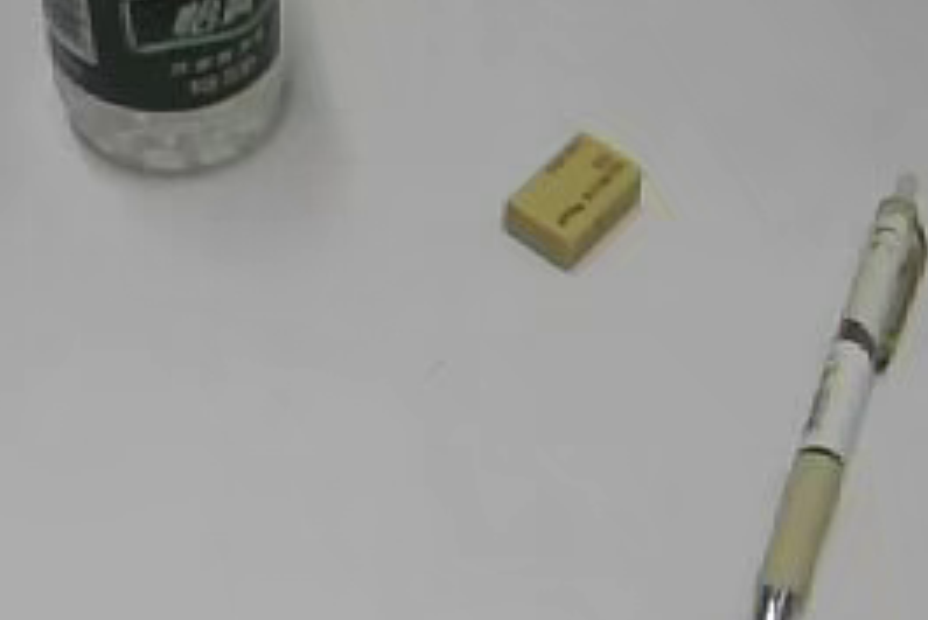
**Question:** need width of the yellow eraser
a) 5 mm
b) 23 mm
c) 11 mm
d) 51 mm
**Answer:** b)

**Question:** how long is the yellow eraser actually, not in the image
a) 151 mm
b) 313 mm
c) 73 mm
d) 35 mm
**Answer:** d)

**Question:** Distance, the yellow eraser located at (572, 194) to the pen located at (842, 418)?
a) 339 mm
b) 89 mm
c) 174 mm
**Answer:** b)

